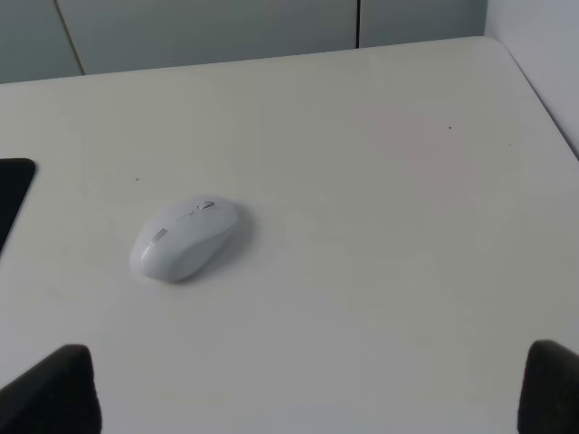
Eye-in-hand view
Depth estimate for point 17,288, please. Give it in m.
0.451
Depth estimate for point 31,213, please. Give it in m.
0.509
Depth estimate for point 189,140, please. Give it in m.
0.577
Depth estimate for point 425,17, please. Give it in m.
0.763
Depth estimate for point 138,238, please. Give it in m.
0.482
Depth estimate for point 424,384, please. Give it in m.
0.386
